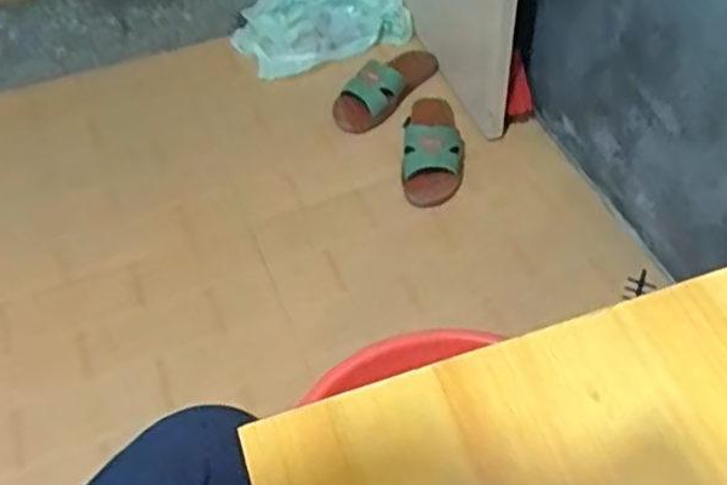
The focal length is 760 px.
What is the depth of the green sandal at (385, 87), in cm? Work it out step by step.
Edges: (342, 130), (426, 51)
Actual size ≈ 19.0 cm
Apparent size = √((426 − 342)² + (130 − 51)²) = 115 px
Depth = focal length × actual size / apparent size = 760 × 19.0 / 115 = 125.6 cm
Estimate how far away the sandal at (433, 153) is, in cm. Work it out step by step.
Edges: (431, 97), (431, 207)
Actual size ≈ 16.8 cm
Apparent size = 207 − 97 = 110 px
Depth = focal length × actual size / apparent size = 760 × 16.8 / 110 = 116.1 cm
